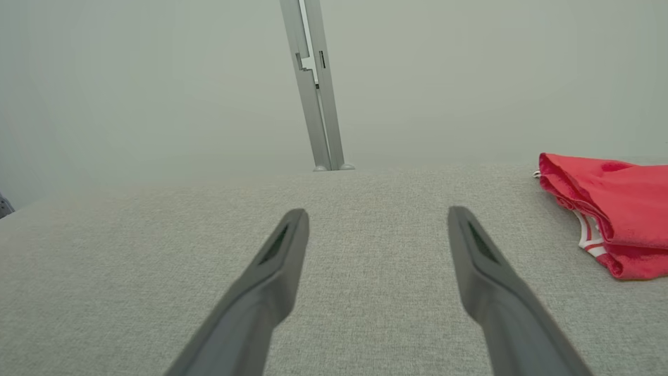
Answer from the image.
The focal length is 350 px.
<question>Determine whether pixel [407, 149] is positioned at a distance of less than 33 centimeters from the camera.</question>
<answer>No.</answer>
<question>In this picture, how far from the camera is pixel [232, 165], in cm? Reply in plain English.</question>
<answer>The camera is separated from pixel [232, 165] by 92.4 centimeters.</answer>
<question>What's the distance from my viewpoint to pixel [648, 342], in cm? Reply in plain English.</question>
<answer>The distance between the lens and pixel [648, 342] is 19.8 centimeters.</answer>
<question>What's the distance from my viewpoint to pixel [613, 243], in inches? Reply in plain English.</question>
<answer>Pixel [613, 243] lies at roughly 9.5 inches from the camera.</answer>
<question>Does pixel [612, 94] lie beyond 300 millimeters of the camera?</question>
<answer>Yes.</answer>
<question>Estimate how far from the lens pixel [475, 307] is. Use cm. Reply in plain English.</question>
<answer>Pixel [475, 307] has a depth from the camera of 8.3 centimeters.</answer>
